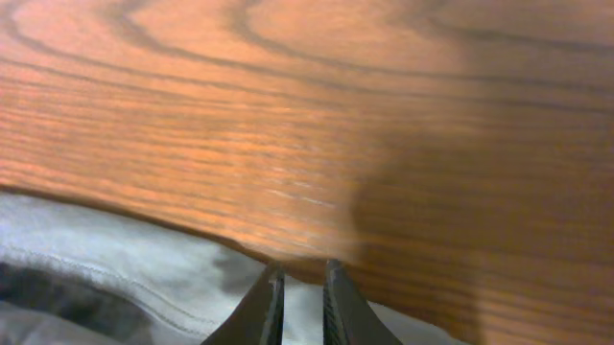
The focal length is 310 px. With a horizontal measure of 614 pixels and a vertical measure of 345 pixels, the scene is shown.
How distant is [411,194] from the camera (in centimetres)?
14.7

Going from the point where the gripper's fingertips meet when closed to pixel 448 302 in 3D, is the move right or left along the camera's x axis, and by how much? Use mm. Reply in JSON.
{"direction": "right", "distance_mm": 63}

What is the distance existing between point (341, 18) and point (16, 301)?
0.788 feet

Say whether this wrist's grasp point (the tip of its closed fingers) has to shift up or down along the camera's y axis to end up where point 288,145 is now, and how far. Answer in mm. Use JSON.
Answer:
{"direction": "up", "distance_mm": 49}

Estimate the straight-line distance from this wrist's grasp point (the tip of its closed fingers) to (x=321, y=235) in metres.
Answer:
0.06

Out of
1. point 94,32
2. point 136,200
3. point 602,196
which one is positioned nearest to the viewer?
point 602,196

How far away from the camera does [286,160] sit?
16.4 cm

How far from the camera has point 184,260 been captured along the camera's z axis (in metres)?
0.16

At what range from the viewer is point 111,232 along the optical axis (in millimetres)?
169

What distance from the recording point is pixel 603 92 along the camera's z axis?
13.7cm

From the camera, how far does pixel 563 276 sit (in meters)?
0.13

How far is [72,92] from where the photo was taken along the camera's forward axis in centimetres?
21.0

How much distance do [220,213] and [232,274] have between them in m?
0.03

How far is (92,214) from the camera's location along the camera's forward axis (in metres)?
0.18

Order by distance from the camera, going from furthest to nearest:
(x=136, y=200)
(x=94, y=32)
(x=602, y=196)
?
(x=94, y=32) → (x=136, y=200) → (x=602, y=196)

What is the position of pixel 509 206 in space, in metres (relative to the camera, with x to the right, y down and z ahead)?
(0.091, 0.016, 0.136)

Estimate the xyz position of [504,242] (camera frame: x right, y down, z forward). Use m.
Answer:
(0.087, 0.031, 0.134)

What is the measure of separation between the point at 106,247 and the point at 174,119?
0.264ft

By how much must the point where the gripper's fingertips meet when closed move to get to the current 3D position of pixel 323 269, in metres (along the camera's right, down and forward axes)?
(0.010, 0.012, 0.054)

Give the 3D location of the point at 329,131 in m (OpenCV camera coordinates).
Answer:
(0.013, -0.021, 0.162)

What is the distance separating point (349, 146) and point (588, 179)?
0.339 feet

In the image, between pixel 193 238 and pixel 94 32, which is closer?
pixel 193 238

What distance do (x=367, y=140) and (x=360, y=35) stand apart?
0.06 m

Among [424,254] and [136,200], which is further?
[136,200]

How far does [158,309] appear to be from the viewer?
15.4 centimetres

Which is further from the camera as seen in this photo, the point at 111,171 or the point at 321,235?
the point at 111,171

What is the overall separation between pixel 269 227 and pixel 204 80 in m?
0.10
